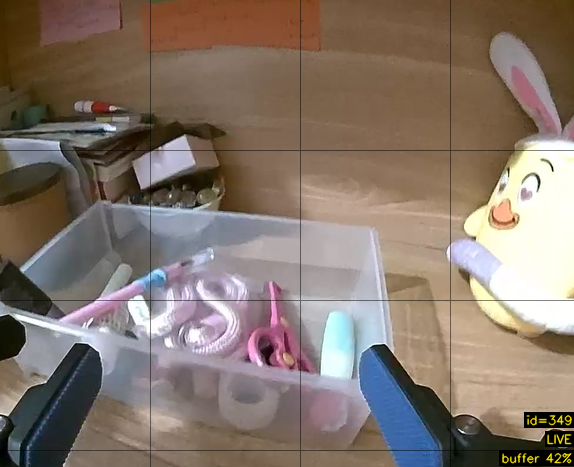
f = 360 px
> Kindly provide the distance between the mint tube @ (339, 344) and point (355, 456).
8.9 cm.
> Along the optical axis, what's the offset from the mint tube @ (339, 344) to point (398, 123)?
10.0 cm.
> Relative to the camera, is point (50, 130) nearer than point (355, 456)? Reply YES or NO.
NO.
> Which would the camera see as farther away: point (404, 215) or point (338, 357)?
Point (404, 215).
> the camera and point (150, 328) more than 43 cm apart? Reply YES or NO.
NO.
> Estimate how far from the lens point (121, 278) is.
31.4 cm.
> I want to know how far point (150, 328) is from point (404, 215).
30.8 cm.
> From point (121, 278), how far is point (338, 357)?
20.8 cm.
